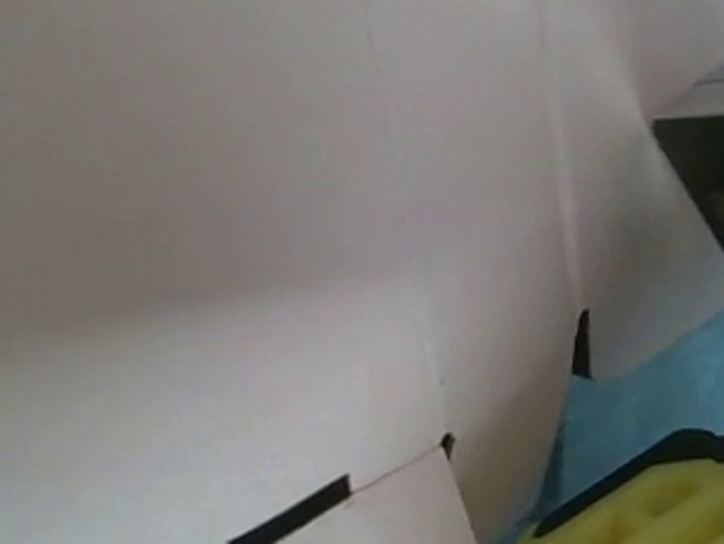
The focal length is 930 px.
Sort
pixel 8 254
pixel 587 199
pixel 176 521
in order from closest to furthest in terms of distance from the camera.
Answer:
pixel 8 254
pixel 176 521
pixel 587 199

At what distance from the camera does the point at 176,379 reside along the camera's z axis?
0.423 ft

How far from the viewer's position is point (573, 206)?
0.615 ft

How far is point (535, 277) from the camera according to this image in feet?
0.597

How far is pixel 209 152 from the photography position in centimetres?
12.8

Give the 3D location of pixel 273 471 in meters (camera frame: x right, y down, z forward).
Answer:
(-0.014, 0.031, 0.143)

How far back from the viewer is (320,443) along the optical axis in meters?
0.148

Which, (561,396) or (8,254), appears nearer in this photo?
(8,254)

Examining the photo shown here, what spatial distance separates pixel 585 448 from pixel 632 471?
0.024m

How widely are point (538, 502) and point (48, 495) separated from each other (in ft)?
0.355

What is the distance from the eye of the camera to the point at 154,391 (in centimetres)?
12.7

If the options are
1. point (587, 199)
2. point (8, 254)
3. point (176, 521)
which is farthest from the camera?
point (587, 199)

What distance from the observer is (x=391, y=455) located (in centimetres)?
16.0

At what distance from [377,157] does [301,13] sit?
1.03 inches

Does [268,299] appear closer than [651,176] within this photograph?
Yes

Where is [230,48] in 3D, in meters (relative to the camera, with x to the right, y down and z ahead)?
(-0.018, -0.031, 0.129)

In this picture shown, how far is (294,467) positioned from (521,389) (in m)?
0.057

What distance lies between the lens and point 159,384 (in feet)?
0.418

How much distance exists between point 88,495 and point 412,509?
5.9 cm

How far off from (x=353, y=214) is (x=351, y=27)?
0.094 ft

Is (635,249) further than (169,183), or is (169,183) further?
(635,249)

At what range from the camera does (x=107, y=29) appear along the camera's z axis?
116 mm

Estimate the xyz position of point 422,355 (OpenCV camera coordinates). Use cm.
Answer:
(1.1, 1.5, 16.2)
